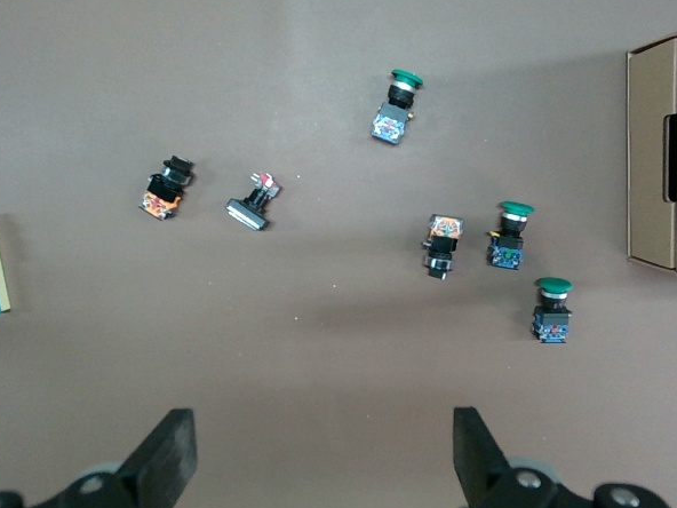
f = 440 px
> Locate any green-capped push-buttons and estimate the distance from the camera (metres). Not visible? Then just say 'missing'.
(551, 310), 0.538 m
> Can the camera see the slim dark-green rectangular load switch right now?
No
